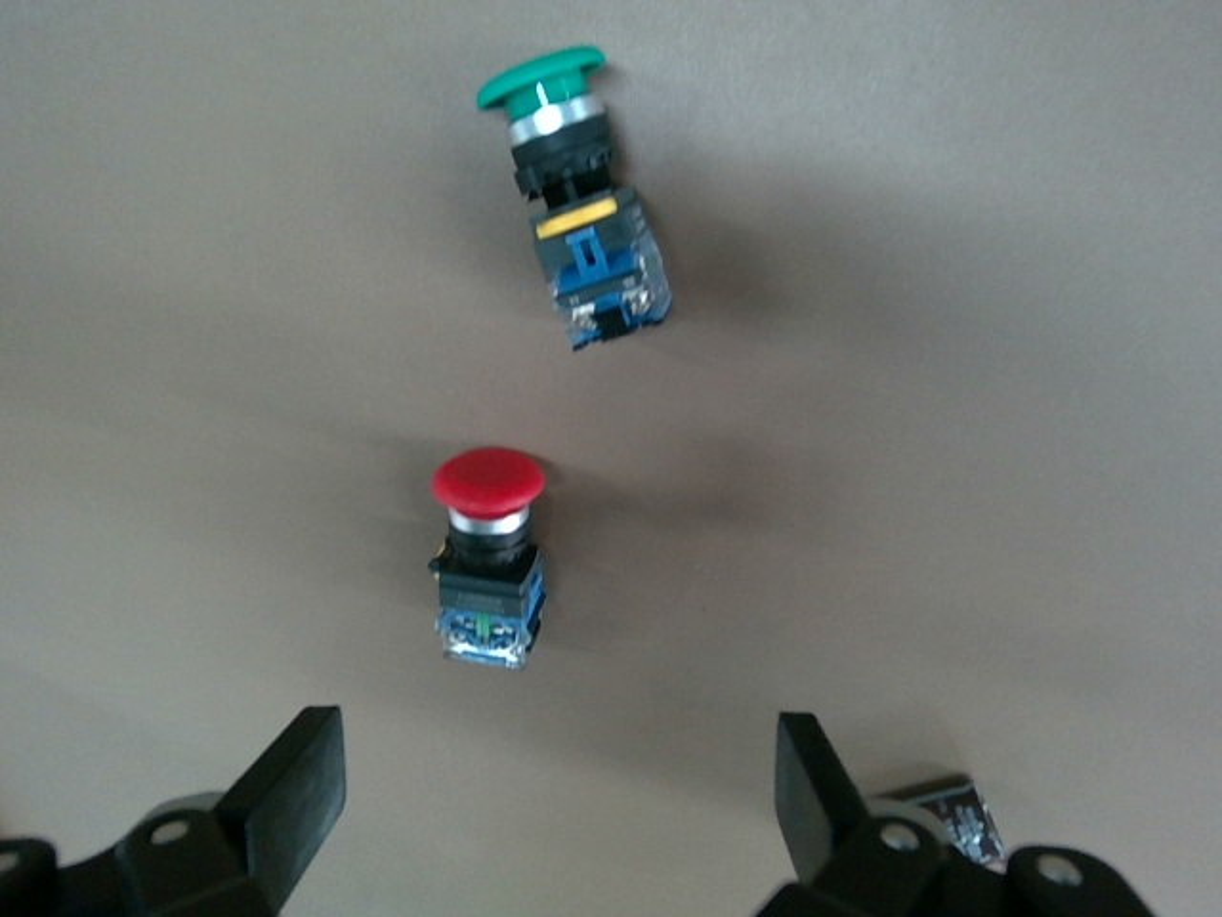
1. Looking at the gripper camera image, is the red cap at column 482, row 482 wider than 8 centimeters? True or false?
false
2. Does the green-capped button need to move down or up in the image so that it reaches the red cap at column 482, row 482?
down
